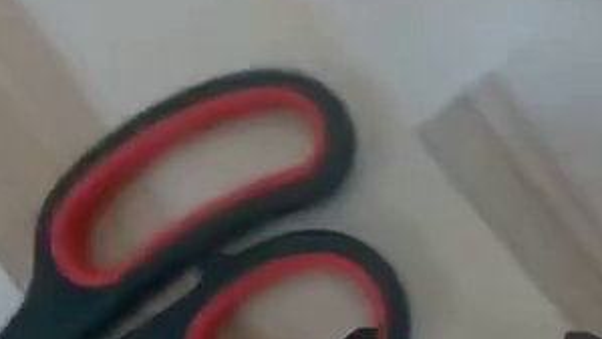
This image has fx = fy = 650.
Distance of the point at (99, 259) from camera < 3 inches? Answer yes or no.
no
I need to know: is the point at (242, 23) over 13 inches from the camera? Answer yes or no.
no
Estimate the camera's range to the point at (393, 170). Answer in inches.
The point at (393, 170) has a depth from the camera of 5.7 inches.
